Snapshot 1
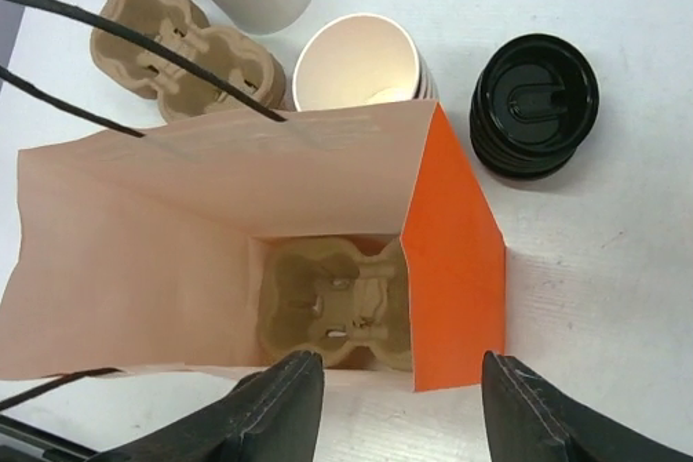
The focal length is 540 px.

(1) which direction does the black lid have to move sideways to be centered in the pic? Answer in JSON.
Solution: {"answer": "left"}
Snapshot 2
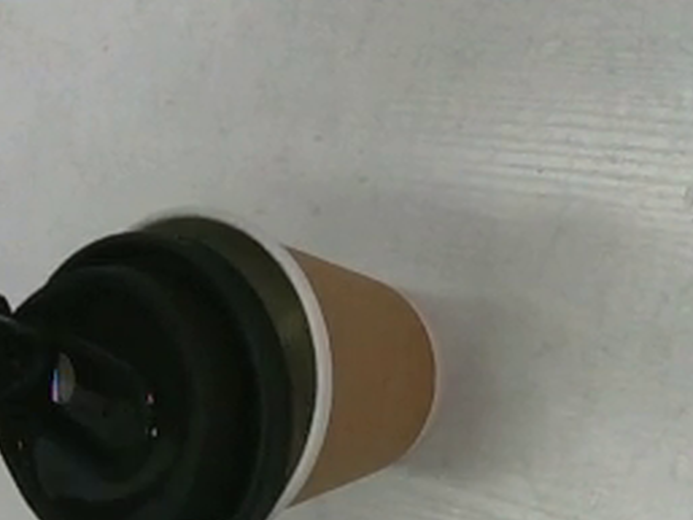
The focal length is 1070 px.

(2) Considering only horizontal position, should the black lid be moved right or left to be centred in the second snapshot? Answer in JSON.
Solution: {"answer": "right"}
